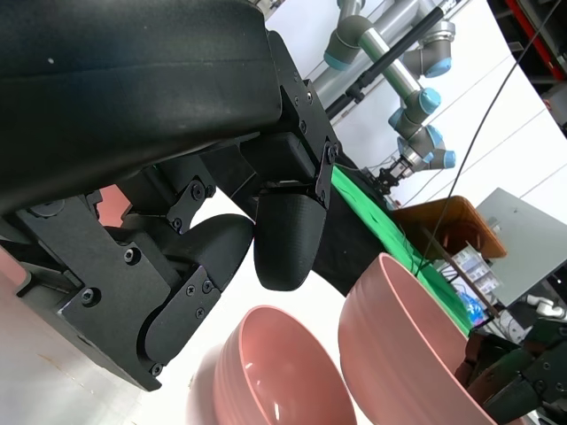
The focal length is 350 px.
Which one's nearer, pixel 81,359 or pixel 424,306? -> pixel 81,359
farther from camera: pixel 193,338 or pixel 554,98? -> pixel 554,98
How far is pixel 358,44 from me, looking through this camera? -> 1.70 meters
What's the depth to pixel 441,179? -> 1.89 meters
